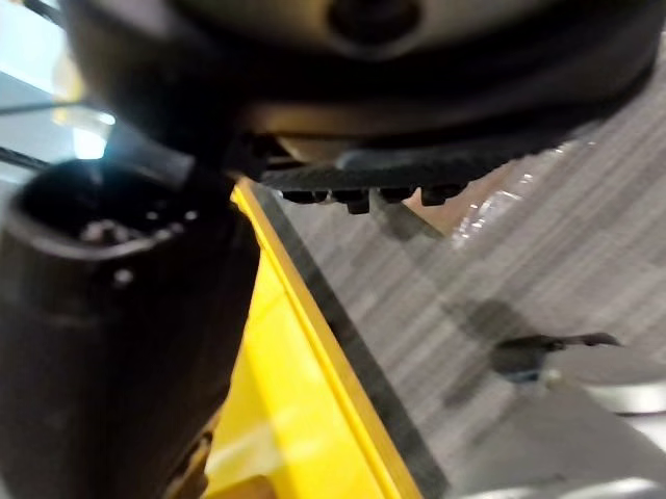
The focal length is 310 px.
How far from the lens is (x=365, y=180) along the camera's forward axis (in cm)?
7.6

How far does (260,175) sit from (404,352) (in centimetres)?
72.9

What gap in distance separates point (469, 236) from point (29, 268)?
0.728 meters

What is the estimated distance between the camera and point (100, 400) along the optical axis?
4.3 cm

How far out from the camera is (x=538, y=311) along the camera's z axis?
604 mm

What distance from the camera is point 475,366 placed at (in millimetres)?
646

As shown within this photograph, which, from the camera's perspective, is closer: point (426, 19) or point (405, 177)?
point (426, 19)

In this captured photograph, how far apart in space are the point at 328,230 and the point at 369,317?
275 mm

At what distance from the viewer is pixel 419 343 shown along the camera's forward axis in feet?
2.346

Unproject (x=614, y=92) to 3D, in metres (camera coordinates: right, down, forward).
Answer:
(0.048, -0.029, 0.054)

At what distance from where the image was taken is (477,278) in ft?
2.198

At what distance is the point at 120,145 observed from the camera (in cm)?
5.1

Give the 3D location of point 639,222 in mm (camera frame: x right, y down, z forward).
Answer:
(525, -56, 547)

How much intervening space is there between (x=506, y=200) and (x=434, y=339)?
33.4cm

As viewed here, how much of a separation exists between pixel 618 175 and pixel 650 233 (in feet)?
0.383

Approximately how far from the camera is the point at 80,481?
0.148 ft

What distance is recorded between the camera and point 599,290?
1.837 feet

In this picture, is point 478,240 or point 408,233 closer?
point 478,240

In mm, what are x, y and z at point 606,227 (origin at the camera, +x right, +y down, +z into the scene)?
(484, -51, 571)

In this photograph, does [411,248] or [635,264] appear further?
[411,248]

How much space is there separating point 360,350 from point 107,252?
79.3 cm

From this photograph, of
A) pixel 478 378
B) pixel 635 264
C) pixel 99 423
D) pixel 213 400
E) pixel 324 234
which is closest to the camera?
pixel 99 423

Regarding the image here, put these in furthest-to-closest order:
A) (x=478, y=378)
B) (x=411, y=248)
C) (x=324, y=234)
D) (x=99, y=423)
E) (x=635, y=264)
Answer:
(x=324, y=234) → (x=411, y=248) → (x=478, y=378) → (x=635, y=264) → (x=99, y=423)
